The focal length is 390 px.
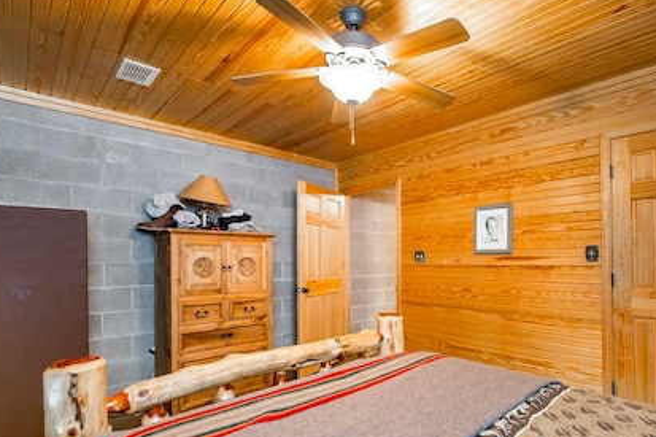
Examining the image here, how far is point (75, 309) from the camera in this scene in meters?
2.83

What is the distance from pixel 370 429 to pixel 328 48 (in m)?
1.50

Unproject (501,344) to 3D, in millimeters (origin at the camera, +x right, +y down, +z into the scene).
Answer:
(1401, 1008, 2843)

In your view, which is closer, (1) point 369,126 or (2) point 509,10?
(2) point 509,10

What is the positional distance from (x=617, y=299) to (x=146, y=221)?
3.60 metres

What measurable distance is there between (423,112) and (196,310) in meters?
2.34

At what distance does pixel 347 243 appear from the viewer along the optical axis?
4.25 m

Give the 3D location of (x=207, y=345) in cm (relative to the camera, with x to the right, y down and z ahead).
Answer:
(-91, 101, 312)

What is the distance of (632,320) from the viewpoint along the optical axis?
216cm

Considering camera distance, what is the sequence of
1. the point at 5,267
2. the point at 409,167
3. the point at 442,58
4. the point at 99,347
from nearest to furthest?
the point at 442,58, the point at 5,267, the point at 99,347, the point at 409,167

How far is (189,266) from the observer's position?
3.11m

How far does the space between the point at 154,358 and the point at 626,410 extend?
3320 millimetres

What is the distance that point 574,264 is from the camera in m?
2.47

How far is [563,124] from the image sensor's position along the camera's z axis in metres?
2.62

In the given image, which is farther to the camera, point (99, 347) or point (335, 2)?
point (99, 347)

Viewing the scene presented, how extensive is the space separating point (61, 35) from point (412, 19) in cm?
183

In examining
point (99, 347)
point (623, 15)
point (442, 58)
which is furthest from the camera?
point (99, 347)

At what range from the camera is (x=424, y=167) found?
3630mm

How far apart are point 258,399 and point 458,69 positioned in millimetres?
2136

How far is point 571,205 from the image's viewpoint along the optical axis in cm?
253

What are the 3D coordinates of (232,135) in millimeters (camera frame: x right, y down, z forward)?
(-828, -737, 3828)

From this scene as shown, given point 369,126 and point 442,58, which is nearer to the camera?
point 442,58

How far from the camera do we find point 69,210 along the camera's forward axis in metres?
2.92
